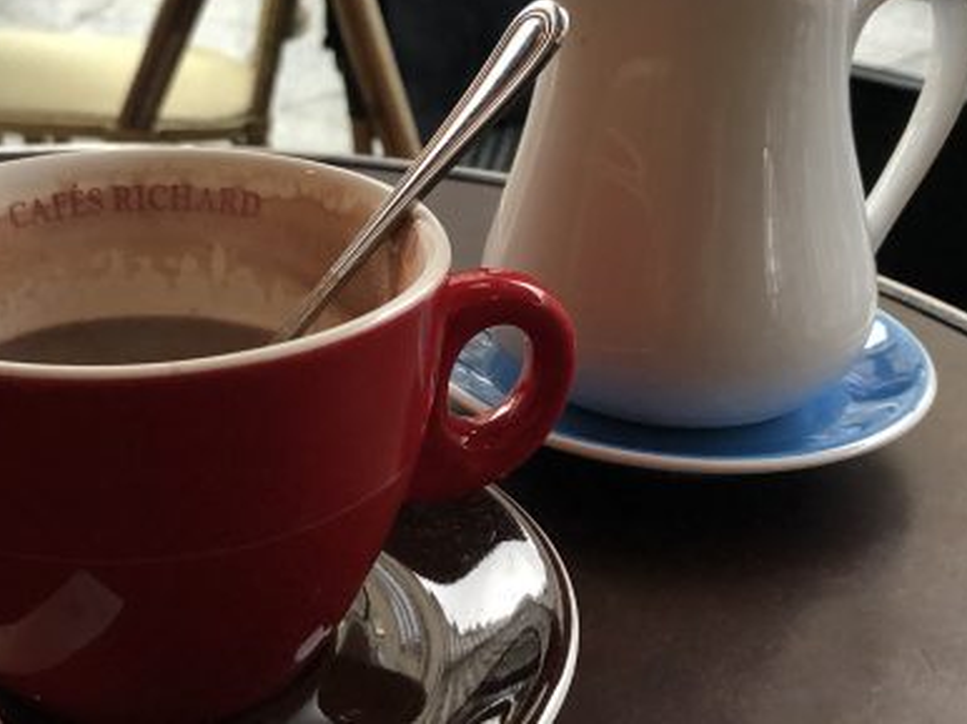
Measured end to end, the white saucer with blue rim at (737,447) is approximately 11.4 cm.
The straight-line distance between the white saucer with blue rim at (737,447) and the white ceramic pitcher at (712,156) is 7.0 cm.
